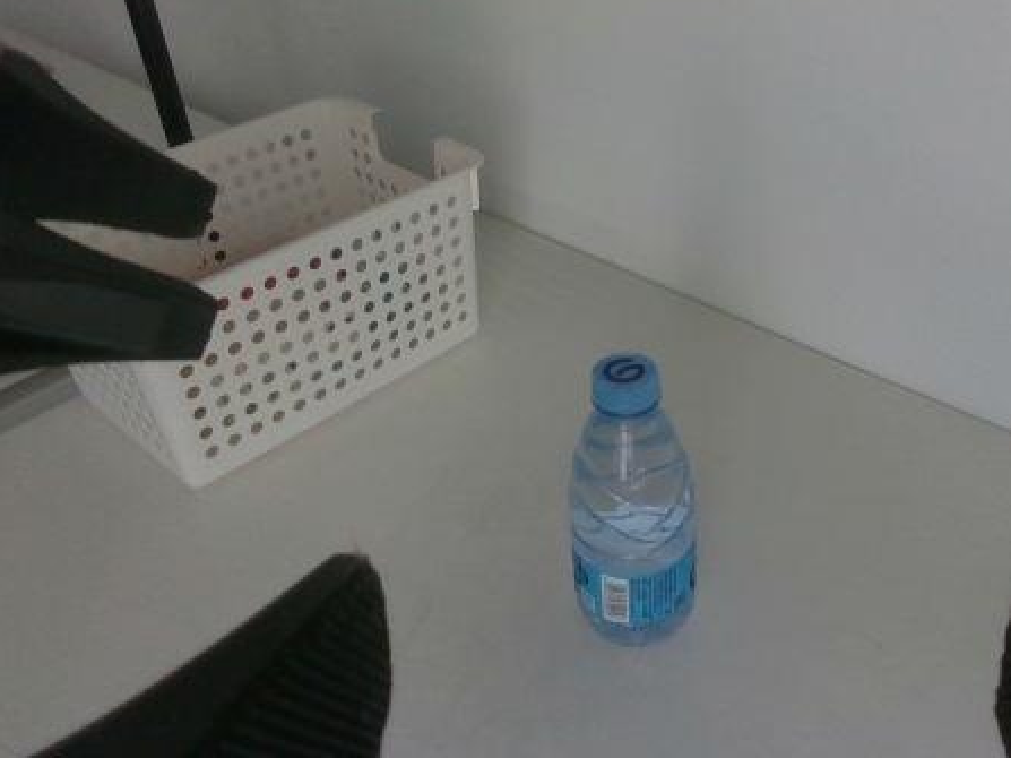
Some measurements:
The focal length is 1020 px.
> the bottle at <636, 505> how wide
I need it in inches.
I'd say 2.4 in.
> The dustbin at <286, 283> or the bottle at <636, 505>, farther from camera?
The farther one is the dustbin.
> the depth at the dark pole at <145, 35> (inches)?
About 27.9 in.
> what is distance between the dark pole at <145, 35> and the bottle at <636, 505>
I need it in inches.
Around 19.8 in, point to point.
